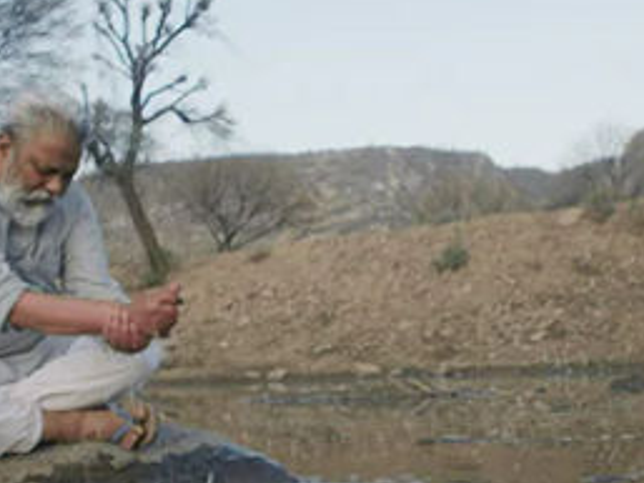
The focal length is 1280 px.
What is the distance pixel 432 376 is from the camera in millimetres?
13093

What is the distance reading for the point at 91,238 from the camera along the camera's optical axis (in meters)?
4.42

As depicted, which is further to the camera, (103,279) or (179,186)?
(179,186)

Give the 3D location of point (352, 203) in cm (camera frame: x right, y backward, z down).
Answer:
(125, -5335, -157)

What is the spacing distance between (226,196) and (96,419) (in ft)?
96.9

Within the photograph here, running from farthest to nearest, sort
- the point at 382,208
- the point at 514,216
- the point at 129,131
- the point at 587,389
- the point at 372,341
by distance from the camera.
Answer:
the point at 382,208, the point at 129,131, the point at 514,216, the point at 372,341, the point at 587,389

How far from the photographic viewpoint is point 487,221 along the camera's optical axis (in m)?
20.6

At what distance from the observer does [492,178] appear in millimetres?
30445

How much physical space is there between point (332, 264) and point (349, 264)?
16.7 inches

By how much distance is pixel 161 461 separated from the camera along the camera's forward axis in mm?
4268

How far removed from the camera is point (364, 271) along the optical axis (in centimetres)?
1983

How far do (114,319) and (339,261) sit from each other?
55.6 feet

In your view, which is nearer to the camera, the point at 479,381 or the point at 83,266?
the point at 83,266

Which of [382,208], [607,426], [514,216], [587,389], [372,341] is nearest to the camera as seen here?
[607,426]

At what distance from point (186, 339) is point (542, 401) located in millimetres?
9883

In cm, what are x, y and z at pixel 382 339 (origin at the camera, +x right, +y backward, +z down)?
(78, -1655, 126)

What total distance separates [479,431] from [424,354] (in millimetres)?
9141

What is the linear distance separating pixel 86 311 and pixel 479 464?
185cm

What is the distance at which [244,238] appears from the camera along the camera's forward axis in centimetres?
3493

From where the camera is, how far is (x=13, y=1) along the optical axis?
28.3 meters

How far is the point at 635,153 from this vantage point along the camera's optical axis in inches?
1400

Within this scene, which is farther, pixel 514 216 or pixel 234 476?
pixel 514 216

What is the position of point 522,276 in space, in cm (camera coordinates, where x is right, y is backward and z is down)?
(279, -1791, 49)
